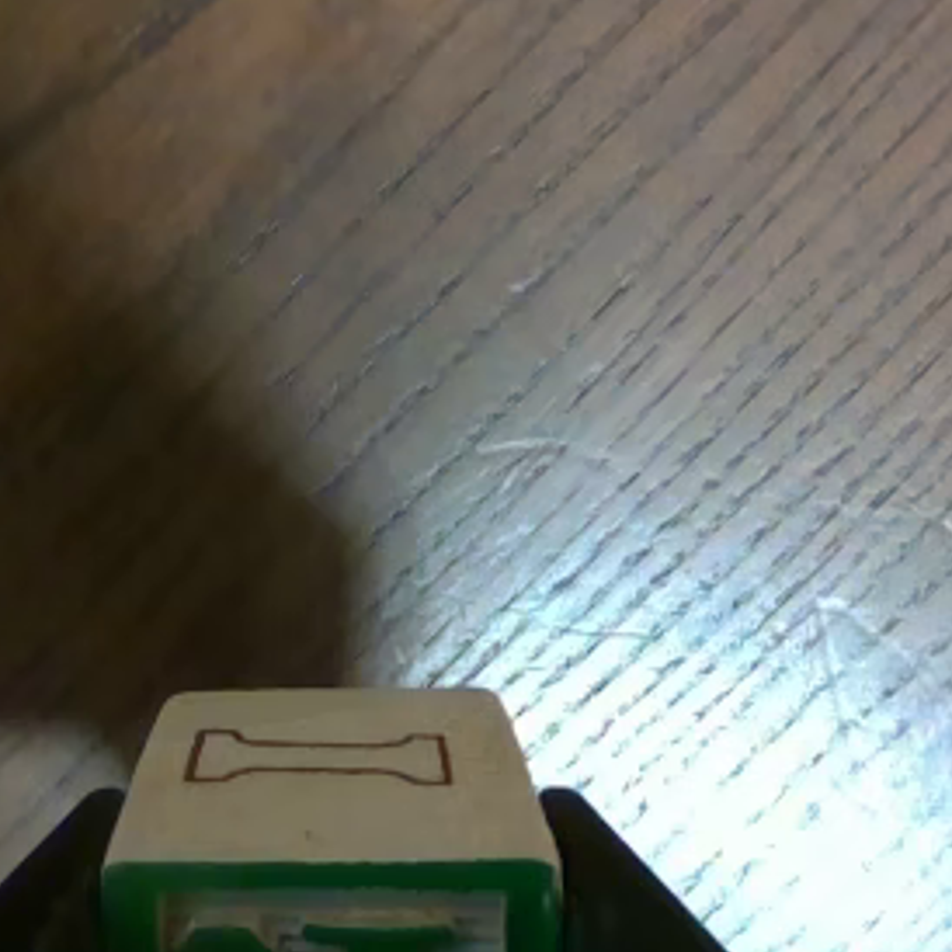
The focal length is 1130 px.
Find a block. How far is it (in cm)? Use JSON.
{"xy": [331, 866], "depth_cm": 7.2}
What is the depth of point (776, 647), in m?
0.123
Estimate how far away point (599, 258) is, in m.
0.111
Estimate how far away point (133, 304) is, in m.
0.108
